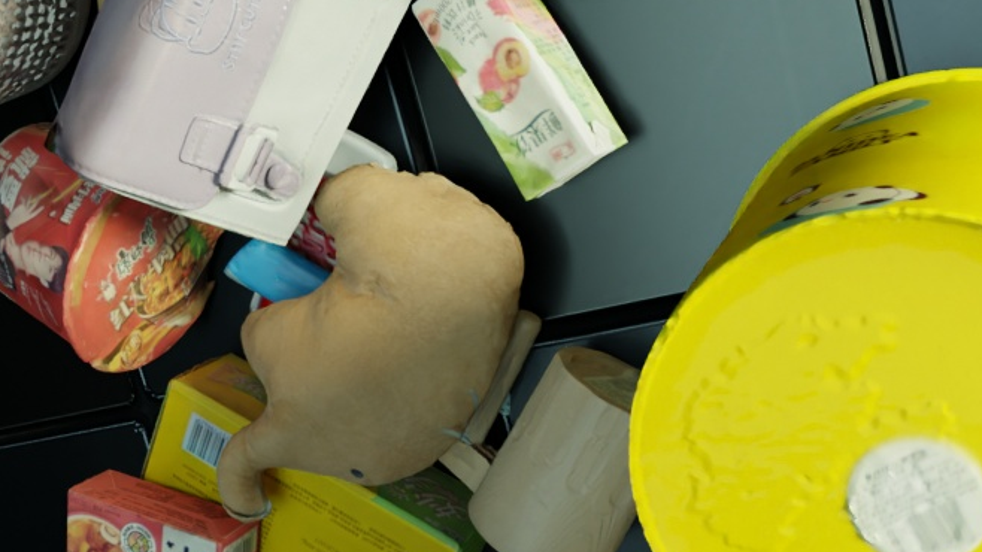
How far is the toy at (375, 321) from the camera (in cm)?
75.3
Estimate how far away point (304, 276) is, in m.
0.791
